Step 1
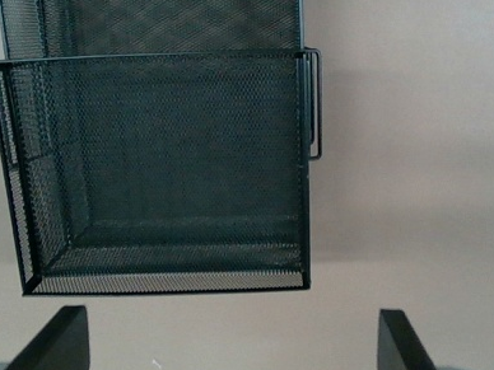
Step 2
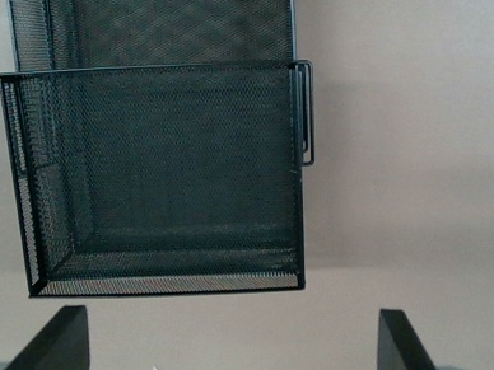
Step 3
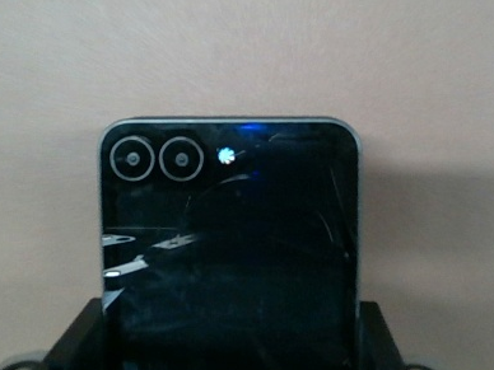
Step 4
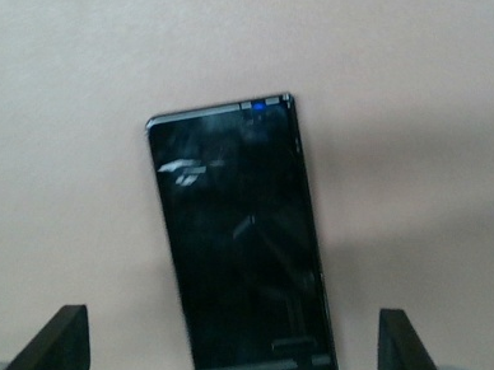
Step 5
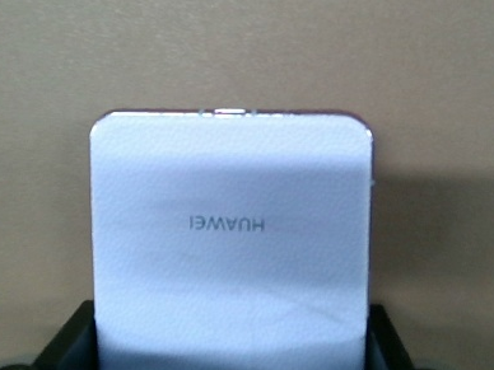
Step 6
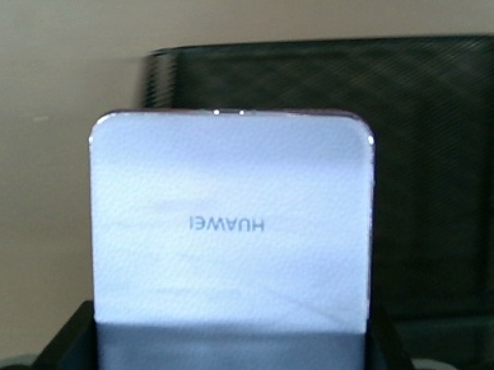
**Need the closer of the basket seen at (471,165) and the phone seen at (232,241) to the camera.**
the phone

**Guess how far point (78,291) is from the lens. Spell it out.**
four hundred sixteen millimetres

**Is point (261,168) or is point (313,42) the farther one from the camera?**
point (313,42)

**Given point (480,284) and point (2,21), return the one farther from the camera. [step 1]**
point (480,284)

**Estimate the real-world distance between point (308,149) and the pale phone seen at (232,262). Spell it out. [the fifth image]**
thirty-seven millimetres

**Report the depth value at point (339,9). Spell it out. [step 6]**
three hundred forty-six millimetres

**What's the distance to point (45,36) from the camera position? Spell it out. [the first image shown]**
four hundred sixty-two millimetres

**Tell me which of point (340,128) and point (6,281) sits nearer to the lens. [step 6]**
point (340,128)

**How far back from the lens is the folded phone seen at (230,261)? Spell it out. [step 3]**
one hundred forty-one millimetres

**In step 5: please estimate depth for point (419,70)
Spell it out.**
one hundred forty-five millimetres

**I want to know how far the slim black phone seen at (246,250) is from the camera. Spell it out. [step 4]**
two hundred forty-four millimetres

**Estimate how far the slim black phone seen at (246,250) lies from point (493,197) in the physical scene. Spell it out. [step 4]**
one hundred twenty-seven millimetres

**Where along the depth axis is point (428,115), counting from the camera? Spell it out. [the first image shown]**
five hundred nineteen millimetres

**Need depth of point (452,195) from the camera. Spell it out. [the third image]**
one hundred eighty-seven millimetres

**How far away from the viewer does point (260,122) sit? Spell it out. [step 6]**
one hundred thirty-six millimetres

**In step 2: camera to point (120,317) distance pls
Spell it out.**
six hundred twenty-five millimetres

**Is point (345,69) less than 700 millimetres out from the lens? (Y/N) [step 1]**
Y

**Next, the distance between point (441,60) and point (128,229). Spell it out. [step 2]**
four hundred five millimetres

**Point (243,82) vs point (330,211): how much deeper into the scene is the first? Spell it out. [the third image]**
forty-six millimetres

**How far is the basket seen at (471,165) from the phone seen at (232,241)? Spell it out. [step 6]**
two hundred ninety-four millimetres

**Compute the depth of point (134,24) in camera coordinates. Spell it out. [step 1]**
five hundred nine millimetres

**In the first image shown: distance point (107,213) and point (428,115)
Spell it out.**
three hundred seventy-three millimetres

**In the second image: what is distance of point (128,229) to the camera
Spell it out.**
five hundred ninety millimetres

